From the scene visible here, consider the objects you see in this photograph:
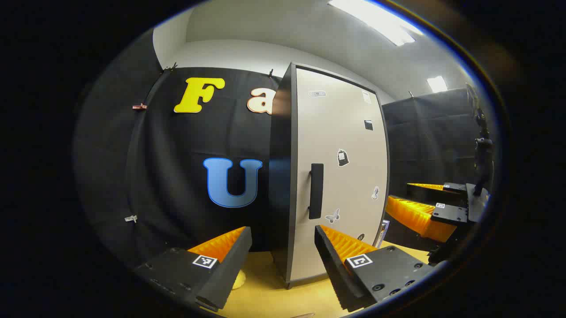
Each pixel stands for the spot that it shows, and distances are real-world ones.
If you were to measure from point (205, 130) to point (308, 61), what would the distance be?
4.296 feet

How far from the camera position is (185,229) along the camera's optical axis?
1.907 feet

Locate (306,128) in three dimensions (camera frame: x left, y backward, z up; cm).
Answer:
(-5.9, -33.3, 9.0)

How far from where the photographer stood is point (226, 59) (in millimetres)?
771

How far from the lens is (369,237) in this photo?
369mm

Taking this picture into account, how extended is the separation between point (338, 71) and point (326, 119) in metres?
1.580

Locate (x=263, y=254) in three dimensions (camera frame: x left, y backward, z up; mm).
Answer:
(116, -691, -655)

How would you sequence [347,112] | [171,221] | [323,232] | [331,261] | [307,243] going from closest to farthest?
1. [331,261]
2. [323,232]
3. [307,243]
4. [347,112]
5. [171,221]

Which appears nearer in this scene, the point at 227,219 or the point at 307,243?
the point at 307,243

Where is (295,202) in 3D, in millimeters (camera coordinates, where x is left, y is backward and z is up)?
(-30, -313, -108)

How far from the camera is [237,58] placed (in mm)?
810

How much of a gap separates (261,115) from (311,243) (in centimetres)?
78.5

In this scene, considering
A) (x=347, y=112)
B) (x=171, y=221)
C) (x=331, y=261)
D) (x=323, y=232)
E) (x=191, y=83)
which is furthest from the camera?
(x=191, y=83)

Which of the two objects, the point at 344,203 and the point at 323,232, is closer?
the point at 323,232

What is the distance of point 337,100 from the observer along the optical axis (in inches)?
14.43

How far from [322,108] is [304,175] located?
0.210m

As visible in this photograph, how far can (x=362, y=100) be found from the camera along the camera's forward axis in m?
0.393

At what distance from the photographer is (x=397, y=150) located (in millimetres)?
966

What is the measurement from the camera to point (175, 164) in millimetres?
600

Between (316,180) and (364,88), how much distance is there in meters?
0.451

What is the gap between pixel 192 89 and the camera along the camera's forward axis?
25.44 inches

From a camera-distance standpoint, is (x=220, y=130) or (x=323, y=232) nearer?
(x=323, y=232)

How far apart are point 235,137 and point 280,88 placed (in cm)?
39.9
